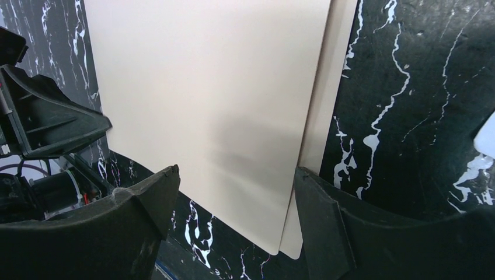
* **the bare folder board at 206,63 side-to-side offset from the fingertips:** 2 cm left
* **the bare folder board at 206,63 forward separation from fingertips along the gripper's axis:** 7 cm
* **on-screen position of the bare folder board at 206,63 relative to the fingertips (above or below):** above
